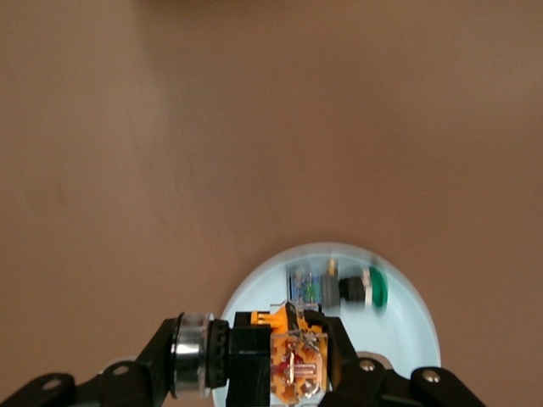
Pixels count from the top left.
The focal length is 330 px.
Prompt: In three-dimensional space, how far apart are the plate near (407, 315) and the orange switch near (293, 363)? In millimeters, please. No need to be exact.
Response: 183 mm

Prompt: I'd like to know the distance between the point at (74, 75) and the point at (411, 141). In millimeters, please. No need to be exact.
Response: 327 mm

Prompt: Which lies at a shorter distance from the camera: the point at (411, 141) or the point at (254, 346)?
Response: The point at (254, 346)

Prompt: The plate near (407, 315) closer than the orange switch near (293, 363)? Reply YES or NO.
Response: NO

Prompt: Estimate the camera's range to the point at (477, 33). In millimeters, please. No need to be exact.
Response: 354 mm

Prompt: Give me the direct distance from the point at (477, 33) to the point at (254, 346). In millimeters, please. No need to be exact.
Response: 402 mm

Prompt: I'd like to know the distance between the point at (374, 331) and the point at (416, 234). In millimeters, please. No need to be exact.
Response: 96 mm

